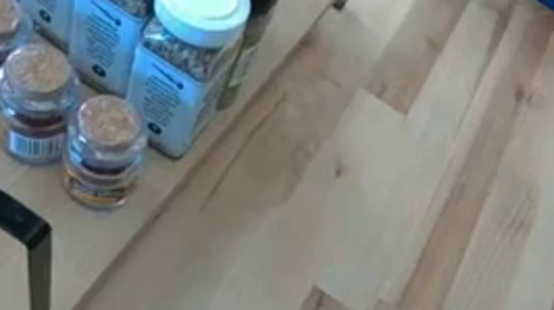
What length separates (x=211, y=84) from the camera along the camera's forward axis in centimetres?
35.5

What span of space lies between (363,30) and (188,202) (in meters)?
0.243

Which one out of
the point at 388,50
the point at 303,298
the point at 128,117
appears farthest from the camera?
the point at 388,50

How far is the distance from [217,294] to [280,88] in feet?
0.598

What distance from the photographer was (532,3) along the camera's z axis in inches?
27.73

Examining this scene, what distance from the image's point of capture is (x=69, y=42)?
40.2 cm

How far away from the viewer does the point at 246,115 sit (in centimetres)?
50.5

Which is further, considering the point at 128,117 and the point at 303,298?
the point at 303,298

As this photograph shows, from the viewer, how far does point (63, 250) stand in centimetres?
35.4

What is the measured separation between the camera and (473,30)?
648 millimetres

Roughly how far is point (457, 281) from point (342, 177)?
0.113 meters

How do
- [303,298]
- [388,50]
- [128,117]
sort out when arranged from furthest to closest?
[388,50], [303,298], [128,117]

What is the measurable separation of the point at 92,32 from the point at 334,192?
203 millimetres

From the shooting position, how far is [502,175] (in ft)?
1.823

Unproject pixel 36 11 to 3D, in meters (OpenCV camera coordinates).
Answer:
(-0.143, -0.084, 0.415)

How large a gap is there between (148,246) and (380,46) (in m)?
0.283

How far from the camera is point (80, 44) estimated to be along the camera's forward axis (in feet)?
1.300

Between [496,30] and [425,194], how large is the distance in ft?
0.747

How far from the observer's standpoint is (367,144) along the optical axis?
52.7cm

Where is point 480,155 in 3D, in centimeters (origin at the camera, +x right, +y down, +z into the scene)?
(16.7, 0.1, 56.0)

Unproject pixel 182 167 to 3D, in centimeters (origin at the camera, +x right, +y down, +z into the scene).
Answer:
(-5.7, 0.8, 40.9)
